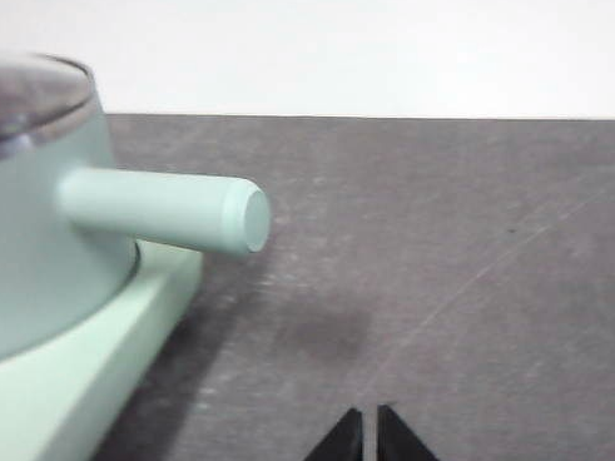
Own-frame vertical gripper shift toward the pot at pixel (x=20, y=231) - up
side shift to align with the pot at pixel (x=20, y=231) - left 0.137 m
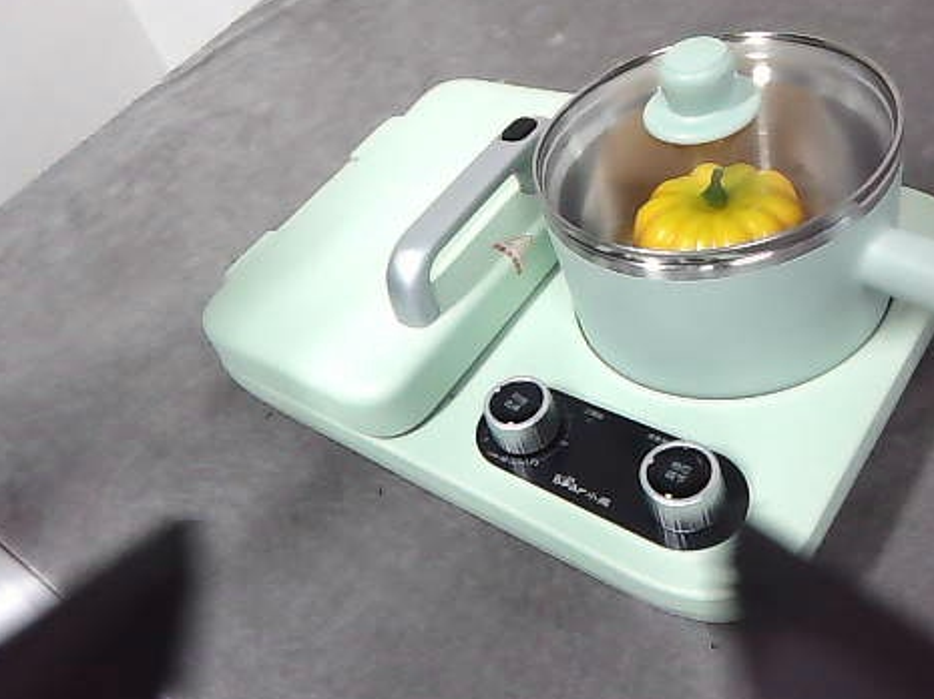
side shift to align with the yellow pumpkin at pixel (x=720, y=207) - right 0.125 m
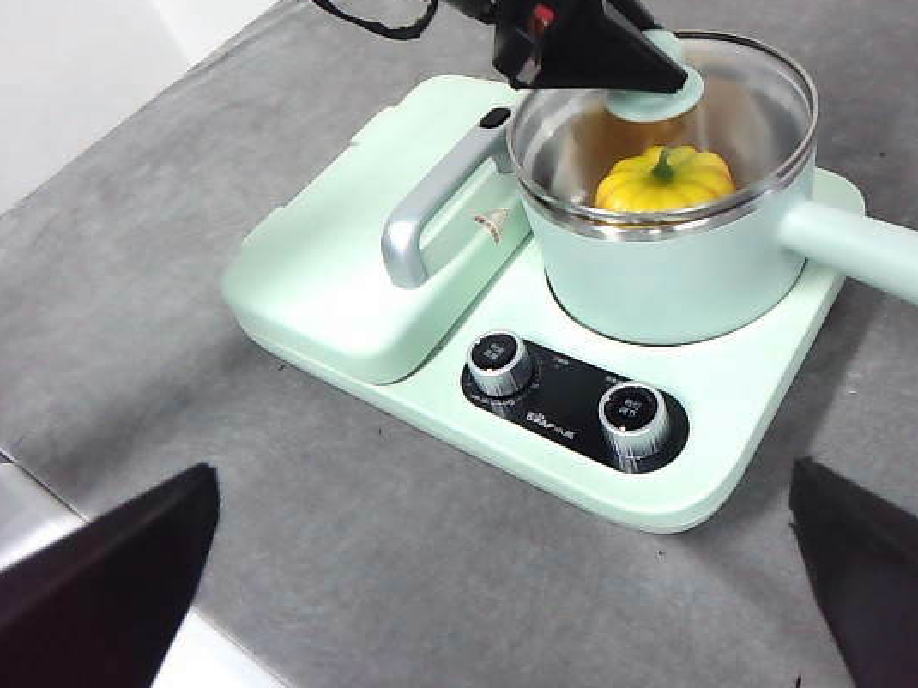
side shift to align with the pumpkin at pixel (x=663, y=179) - right 0.090 m
